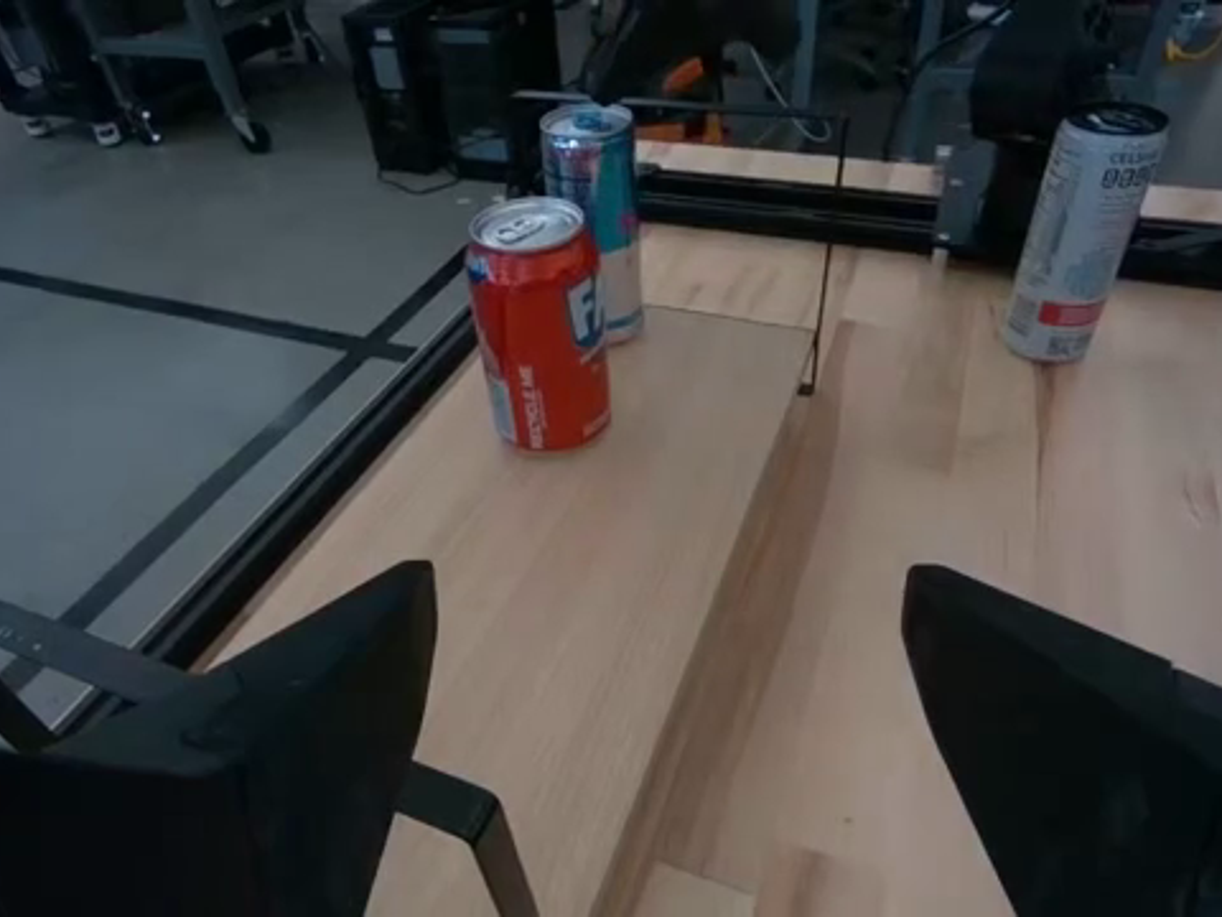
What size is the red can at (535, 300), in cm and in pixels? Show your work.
Actual size ≈ 12.7 cm
Edges: (525, 198), (550, 449)
Size in pixels = sqrt((550 - 525)^2 + (449 - 198)^2) = 252 px
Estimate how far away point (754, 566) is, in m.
0.443
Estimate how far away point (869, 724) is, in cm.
37.0
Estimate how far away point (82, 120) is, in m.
3.788
